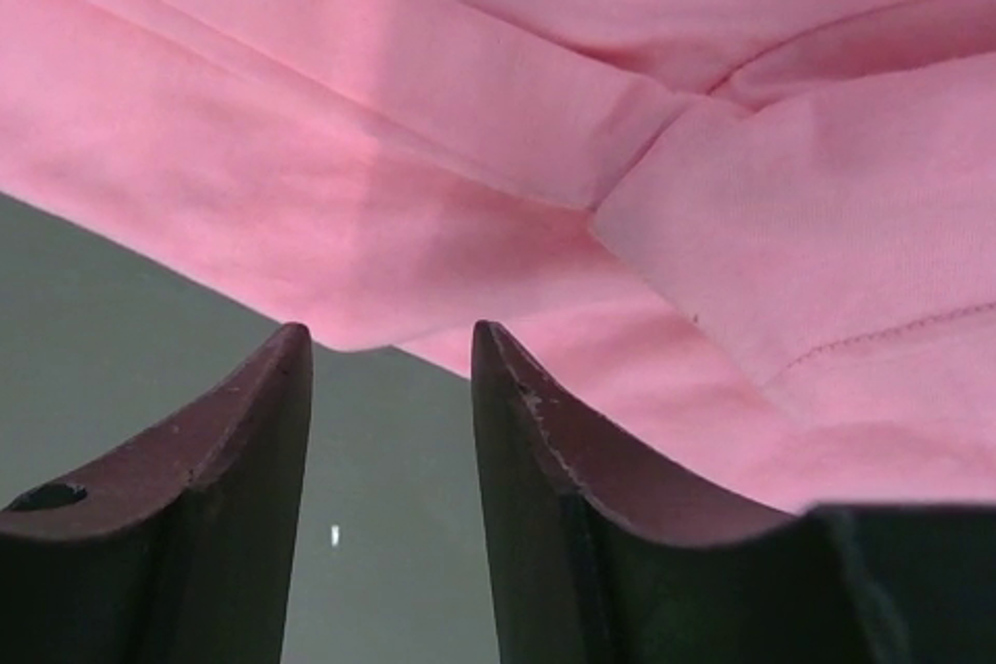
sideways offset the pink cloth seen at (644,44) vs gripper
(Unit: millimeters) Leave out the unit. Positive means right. 48
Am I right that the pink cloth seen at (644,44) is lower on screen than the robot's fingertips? no
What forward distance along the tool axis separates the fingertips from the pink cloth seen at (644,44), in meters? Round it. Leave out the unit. 0.05
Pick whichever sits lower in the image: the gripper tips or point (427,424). point (427,424)
